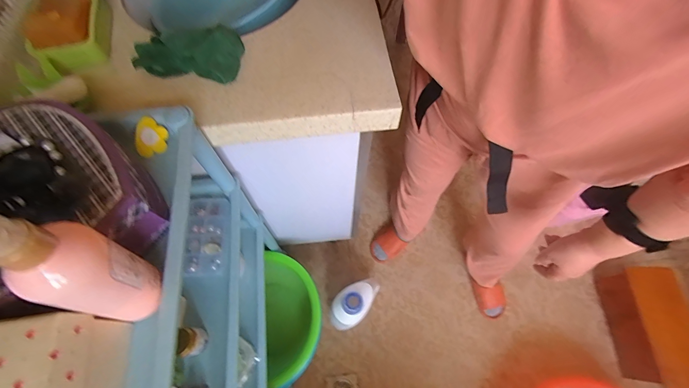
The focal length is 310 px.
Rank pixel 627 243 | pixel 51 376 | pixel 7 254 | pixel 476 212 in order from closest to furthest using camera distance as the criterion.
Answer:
pixel 7 254 → pixel 51 376 → pixel 627 243 → pixel 476 212

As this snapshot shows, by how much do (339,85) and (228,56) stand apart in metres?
0.170

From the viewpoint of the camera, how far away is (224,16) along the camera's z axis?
2.507 feet

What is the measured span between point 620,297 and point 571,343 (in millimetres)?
219

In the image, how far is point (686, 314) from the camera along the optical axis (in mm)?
868

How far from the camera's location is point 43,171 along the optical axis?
0.881 ft

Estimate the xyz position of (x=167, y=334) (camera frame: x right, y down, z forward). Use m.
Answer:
(-0.166, 0.131, 0.285)

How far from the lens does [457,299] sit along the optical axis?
1090 millimetres

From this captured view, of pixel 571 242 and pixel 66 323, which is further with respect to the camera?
pixel 571 242

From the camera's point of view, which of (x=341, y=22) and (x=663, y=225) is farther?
(x=341, y=22)

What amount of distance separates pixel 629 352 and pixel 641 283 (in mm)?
211

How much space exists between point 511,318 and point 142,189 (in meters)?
1.184

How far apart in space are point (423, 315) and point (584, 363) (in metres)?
0.531

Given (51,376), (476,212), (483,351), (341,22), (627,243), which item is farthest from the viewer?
(476,212)

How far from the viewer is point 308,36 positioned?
504 millimetres

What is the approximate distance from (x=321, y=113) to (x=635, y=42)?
31.9cm

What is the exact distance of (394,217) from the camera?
1.162 metres

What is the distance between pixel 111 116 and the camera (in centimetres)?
37.8

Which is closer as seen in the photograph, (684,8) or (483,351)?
(684,8)

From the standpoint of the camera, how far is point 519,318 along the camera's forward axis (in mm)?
1069

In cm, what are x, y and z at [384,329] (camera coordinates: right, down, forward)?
(13.8, 46.6, 105.0)

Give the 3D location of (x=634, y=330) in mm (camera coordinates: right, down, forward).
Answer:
(871, 410, 918)

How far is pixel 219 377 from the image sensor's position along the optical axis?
451 mm
